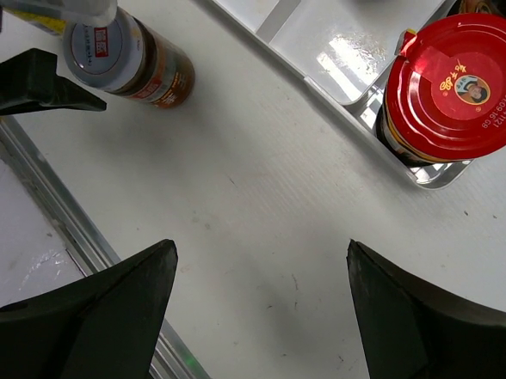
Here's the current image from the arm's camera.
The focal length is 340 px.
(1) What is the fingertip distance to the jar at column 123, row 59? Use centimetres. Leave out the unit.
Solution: 18
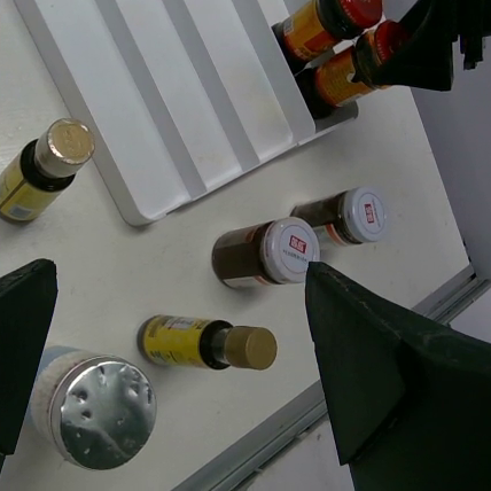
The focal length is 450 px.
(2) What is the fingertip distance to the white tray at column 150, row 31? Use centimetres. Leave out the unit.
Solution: 40
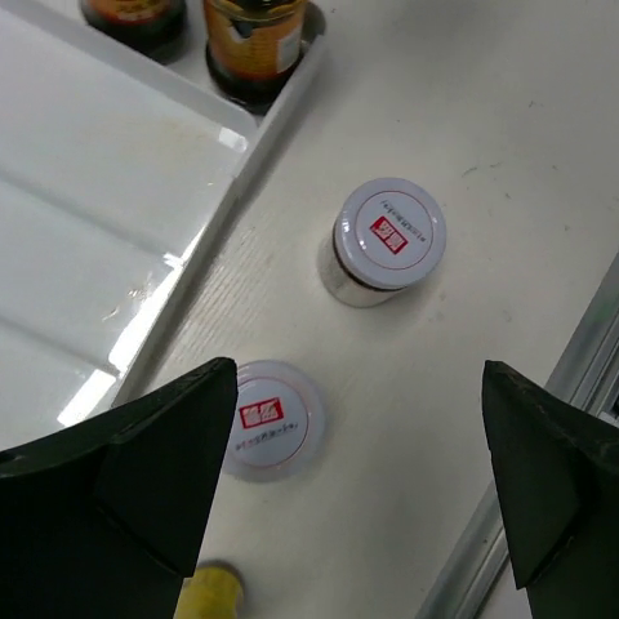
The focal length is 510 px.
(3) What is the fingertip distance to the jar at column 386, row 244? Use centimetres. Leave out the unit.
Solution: 14
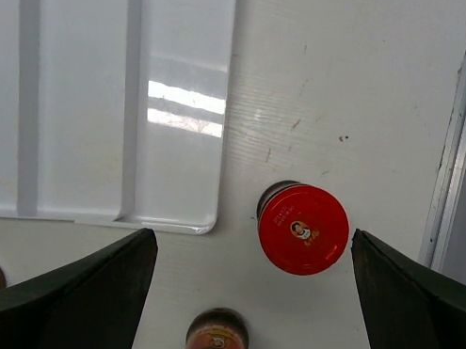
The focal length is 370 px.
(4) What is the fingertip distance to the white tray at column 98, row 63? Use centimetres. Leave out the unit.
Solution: 32
